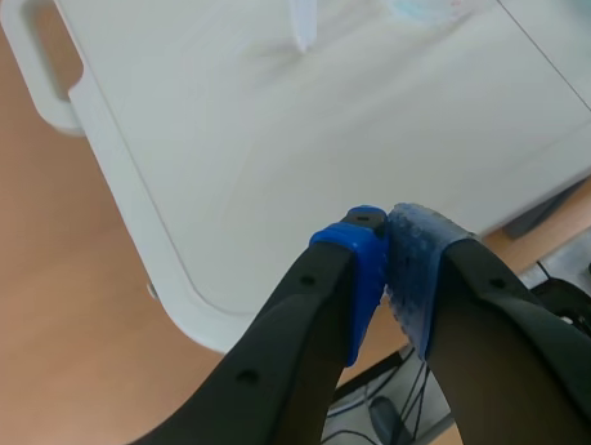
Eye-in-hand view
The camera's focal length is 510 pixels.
<question>How much further away from here is point 117,173 than point 455,316, in inches?</question>
<answer>8.7</answer>
<question>From the camera's point of view, is point 446,207 more than 30 in away? Yes or no?</question>
<answer>No.</answer>
<question>Point 34,192 or point 572,329, which one's closer?</question>
<answer>point 572,329</answer>
<question>Camera-to-point 337,235 range, in inches?</question>
<answer>4.3</answer>
<question>Find the distance between point 398,236 and the camera. (in inches)</question>
<answer>4.8</answer>
<question>how far is it point 337,235 to point 34,192
(in inches)</question>
<answer>22.8</answer>
